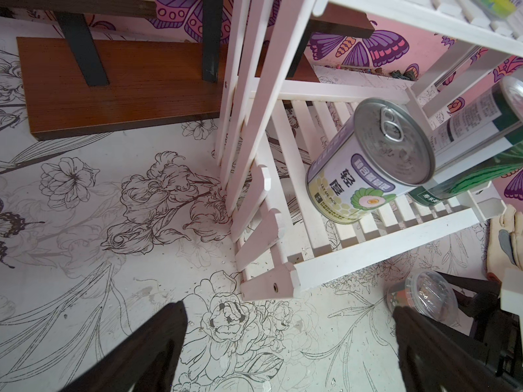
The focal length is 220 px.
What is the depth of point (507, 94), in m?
0.180
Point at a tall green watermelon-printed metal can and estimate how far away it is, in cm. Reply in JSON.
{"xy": [506, 131], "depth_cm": 18.1}
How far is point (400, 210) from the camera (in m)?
0.253
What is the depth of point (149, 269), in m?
0.256
